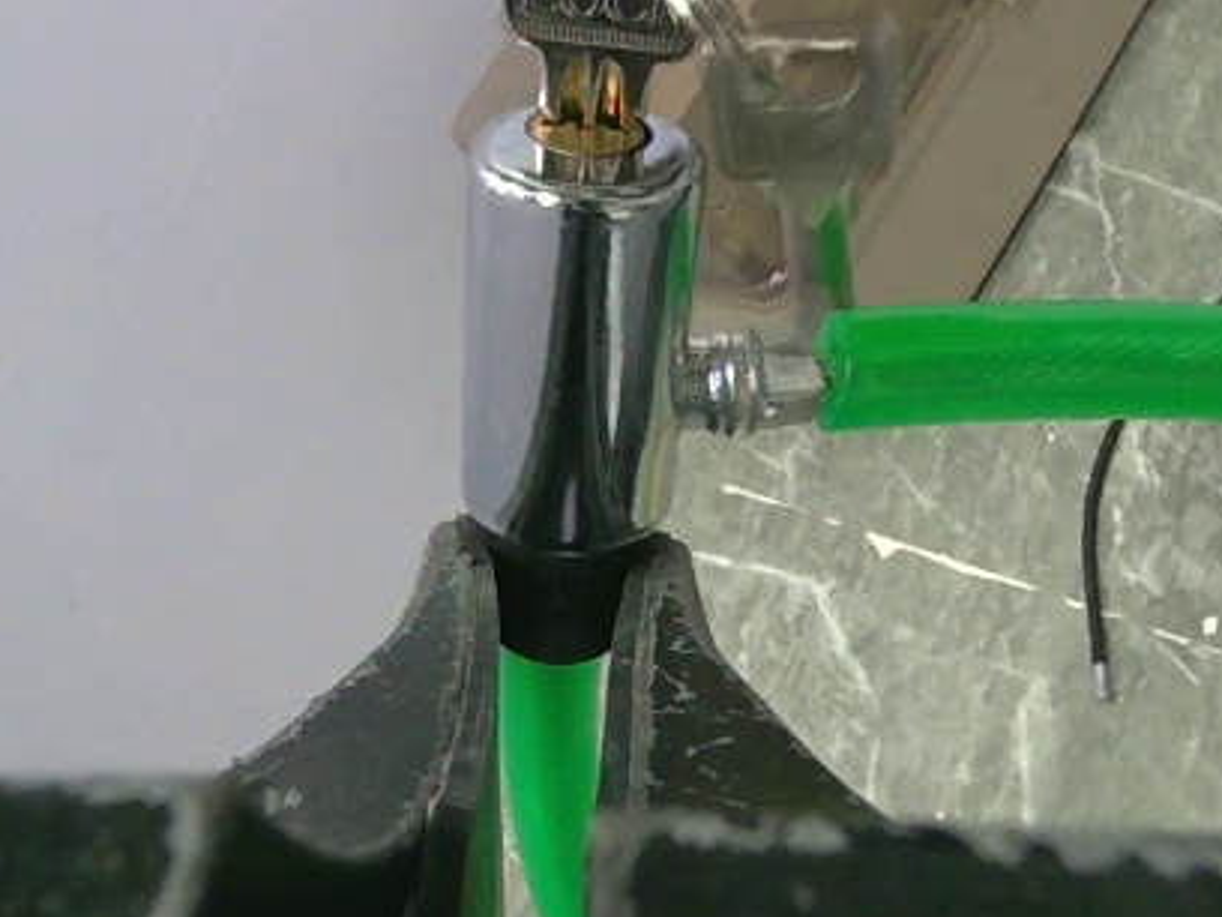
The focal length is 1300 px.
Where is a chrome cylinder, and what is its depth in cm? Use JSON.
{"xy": [576, 220], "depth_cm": 11.0}
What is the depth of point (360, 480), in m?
0.769
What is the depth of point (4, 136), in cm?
63.4
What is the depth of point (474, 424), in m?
0.125
